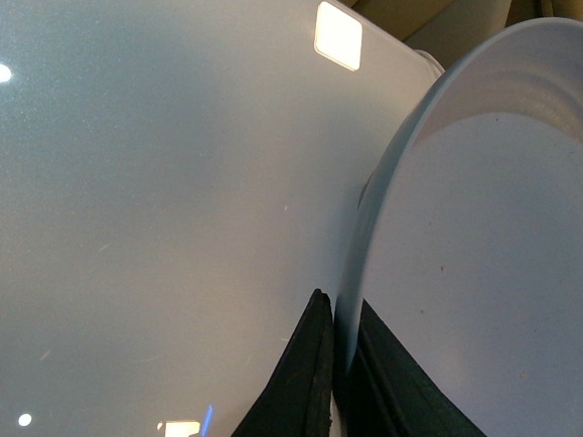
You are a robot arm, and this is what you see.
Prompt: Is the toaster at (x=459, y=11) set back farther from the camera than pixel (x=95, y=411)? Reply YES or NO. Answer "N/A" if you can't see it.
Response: N/A

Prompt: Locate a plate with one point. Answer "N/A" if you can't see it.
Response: (x=500, y=273)

